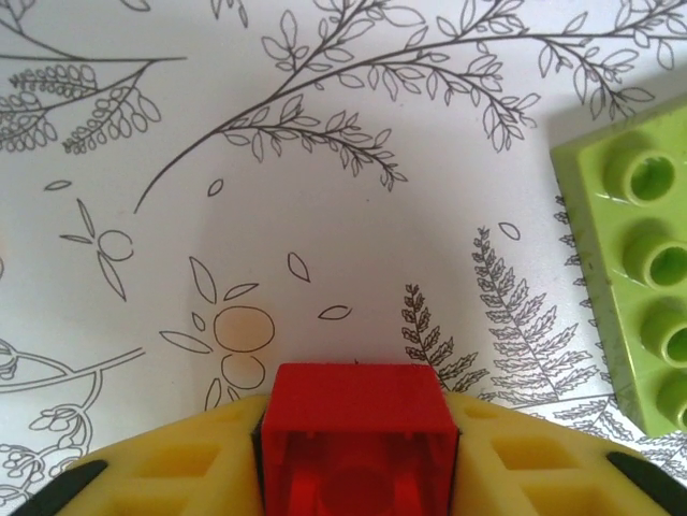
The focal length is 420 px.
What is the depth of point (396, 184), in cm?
8.0
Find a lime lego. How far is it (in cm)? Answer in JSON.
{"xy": [639, 270], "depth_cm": 7.2}
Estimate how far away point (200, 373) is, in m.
0.091
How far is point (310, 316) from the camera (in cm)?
8.8
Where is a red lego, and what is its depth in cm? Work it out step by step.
Position in the image: (361, 452)
Endpoints: (262, 439), (457, 439)
Size in pixels = 457 - 262 = 195 px
Physical size: about 3.3 cm
Distance from the camera = focal length * physical size / size in pixels = 420 * 3.3 / 195 = 7.1 cm
